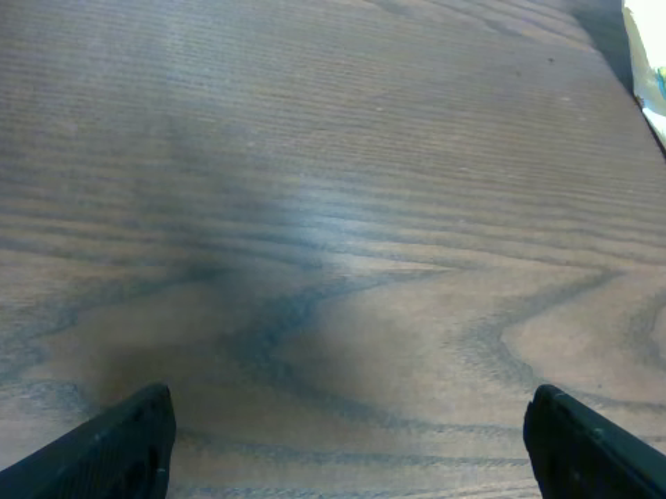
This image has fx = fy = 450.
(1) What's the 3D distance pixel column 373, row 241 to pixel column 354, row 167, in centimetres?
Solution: 4.3
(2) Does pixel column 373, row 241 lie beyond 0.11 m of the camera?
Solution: yep
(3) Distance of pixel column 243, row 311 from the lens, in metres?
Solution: 0.192
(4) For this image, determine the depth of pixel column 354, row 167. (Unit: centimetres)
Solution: 23.5
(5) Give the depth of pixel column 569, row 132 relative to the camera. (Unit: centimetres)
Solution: 29.2
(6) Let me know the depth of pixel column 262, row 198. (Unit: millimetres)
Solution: 214
